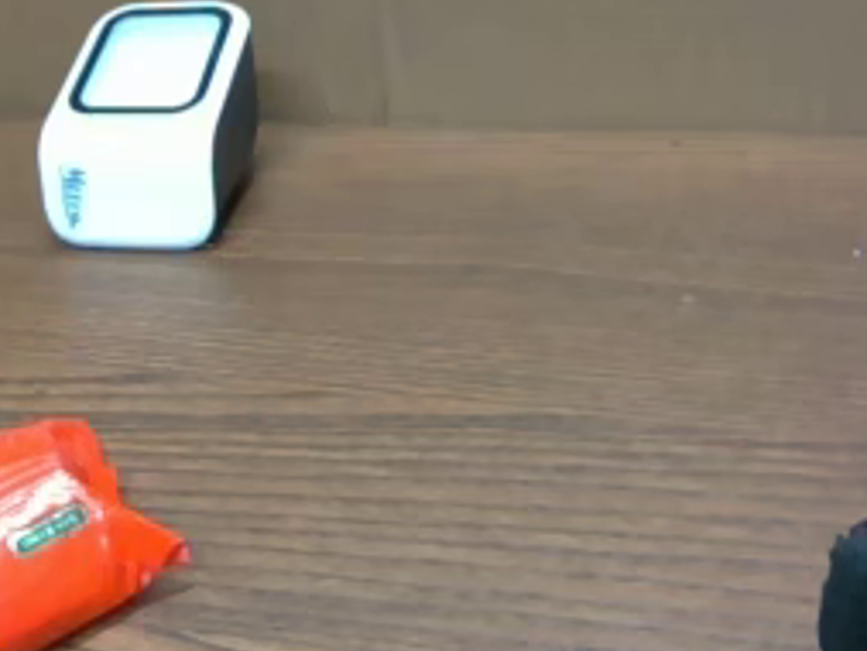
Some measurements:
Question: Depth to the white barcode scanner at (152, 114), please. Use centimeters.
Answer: 53.9 centimeters

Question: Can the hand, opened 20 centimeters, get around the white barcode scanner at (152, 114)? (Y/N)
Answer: Y

